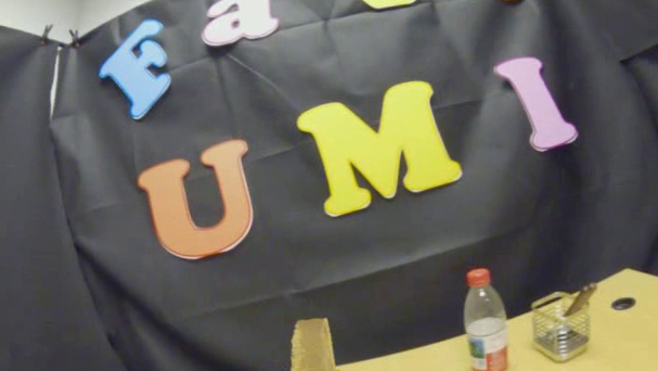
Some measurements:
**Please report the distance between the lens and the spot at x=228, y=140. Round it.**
90 centimeters

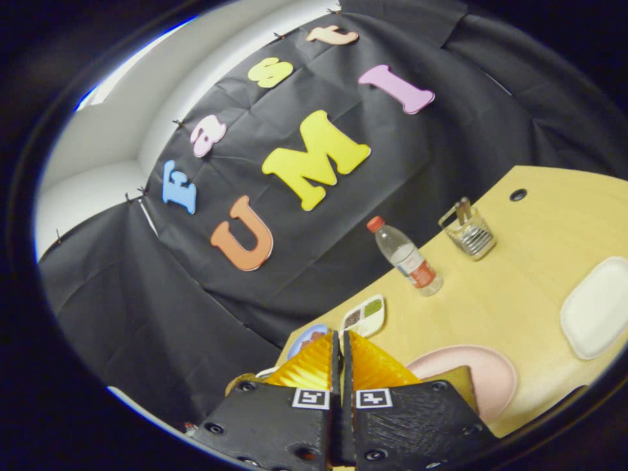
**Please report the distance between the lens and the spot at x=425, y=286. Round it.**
40 centimeters

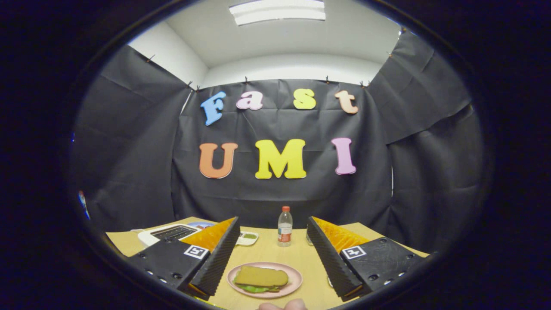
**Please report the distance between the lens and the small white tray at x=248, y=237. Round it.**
57 centimeters

